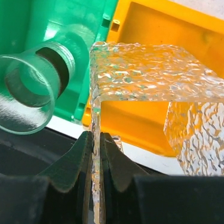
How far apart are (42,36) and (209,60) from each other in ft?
0.68

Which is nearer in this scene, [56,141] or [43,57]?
[43,57]

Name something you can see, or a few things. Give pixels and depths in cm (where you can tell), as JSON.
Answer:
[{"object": "clear bumpy holder", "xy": [161, 76]}, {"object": "orange bin", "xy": [179, 26], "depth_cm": 27.0}]

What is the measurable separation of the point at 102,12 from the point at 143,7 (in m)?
0.05

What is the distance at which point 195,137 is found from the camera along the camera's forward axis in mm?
176

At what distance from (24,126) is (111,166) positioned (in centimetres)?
17.7

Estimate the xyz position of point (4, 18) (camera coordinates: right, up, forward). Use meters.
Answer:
(-0.112, 0.097, 0.236)

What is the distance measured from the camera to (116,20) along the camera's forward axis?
0.672 ft

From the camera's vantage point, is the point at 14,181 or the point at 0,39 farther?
the point at 0,39

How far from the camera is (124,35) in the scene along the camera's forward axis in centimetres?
28.2

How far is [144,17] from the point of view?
0.889 feet

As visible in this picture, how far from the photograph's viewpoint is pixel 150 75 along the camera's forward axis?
14.0cm

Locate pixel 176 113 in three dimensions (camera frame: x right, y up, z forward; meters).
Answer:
(0.056, -0.001, 0.211)

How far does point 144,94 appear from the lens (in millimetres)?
117

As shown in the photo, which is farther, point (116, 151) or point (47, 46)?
point (47, 46)

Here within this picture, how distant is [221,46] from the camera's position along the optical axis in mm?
230

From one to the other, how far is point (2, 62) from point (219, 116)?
0.20m

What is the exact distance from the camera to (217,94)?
0.12m
